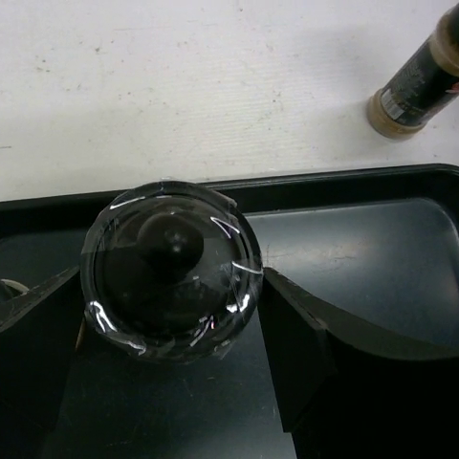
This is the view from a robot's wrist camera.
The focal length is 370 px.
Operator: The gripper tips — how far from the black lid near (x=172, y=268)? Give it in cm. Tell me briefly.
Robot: I'd put it at 5.6 centimeters.
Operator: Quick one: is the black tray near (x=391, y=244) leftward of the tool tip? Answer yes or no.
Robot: no
